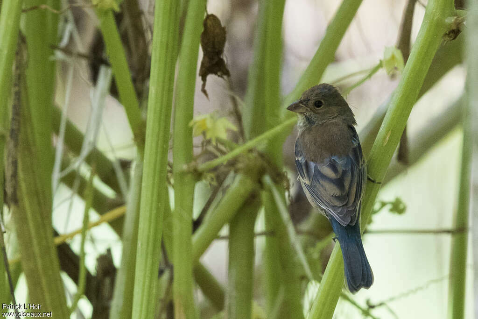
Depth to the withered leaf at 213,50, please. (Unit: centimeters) 46.4 cm
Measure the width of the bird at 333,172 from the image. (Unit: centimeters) 4.3 cm
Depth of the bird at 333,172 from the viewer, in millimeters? 497 mm
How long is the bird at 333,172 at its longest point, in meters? 0.130 m
